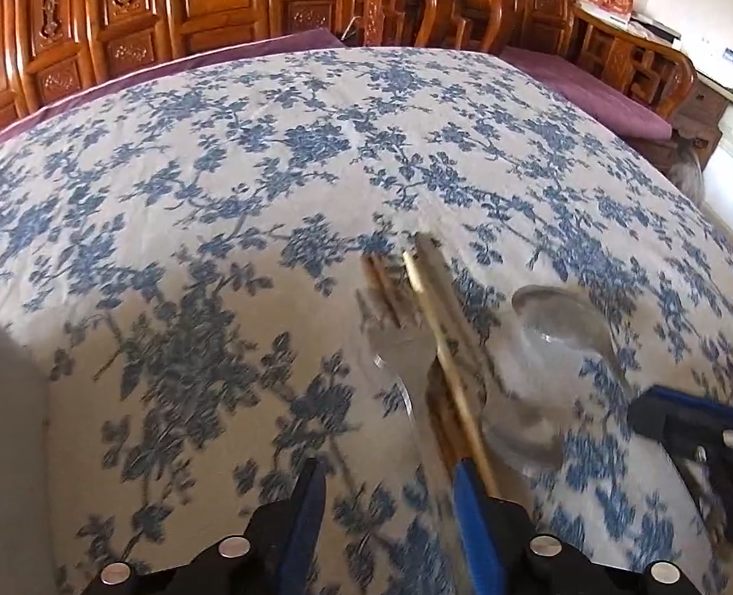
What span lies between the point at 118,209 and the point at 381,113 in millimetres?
227

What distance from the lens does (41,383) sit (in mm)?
148

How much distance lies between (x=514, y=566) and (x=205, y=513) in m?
0.11

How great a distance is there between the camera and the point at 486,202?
25.6 cm

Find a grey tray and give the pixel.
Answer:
[6,420]

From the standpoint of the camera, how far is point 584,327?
0.17 meters

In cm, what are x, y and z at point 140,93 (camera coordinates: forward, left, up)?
(39.6, 27.0, 25.7)

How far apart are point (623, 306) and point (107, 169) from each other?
1.254ft

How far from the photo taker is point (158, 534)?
116mm

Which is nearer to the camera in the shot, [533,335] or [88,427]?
[88,427]

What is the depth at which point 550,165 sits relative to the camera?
12.08 inches

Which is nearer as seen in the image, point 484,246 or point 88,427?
point 88,427

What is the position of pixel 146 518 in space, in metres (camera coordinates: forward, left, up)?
(0.119, 0.084, -0.077)

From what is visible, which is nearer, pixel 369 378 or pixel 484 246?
pixel 369 378

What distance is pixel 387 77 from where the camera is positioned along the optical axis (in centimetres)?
41.3

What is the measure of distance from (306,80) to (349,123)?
0.12 meters

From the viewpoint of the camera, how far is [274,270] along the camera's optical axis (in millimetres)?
203

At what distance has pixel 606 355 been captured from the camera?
0.18 meters
